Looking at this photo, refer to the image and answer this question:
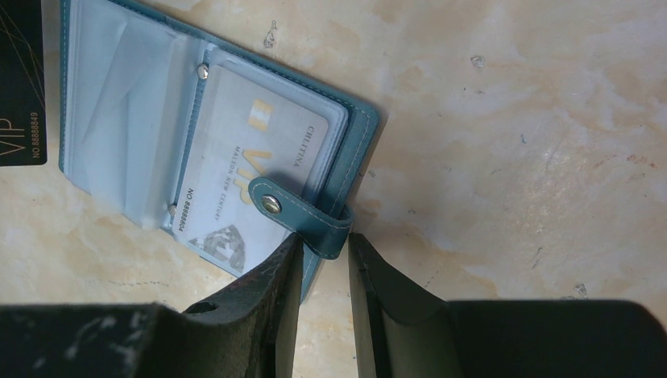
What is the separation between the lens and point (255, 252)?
157 mm

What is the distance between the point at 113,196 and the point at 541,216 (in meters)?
0.195

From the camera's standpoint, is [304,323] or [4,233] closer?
[304,323]

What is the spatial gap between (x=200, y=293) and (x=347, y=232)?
105mm

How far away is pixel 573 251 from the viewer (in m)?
0.124

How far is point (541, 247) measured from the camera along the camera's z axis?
0.127 m

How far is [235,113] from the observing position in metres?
0.142

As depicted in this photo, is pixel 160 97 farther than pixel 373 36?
Yes

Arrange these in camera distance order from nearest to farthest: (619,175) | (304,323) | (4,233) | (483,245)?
1. (619,175)
2. (483,245)
3. (304,323)
4. (4,233)

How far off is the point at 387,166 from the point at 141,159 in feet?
0.376

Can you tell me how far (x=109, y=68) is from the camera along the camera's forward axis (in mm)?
155

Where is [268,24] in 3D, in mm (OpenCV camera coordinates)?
(-26, -65, 137)

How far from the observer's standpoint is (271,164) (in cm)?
14.2

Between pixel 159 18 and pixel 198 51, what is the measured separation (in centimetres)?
2.5

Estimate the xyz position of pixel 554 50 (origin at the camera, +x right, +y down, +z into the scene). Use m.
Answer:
(0.070, -0.044, 0.109)

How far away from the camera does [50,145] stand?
0.200m

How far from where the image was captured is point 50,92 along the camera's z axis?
188 mm

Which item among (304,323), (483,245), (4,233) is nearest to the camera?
(483,245)

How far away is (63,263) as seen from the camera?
0.230 metres

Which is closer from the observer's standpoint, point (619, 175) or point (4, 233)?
point (619, 175)

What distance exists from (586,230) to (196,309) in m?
0.128

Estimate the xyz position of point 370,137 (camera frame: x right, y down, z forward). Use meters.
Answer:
(0.014, -0.020, 0.132)

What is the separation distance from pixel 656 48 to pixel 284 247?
13.0 centimetres
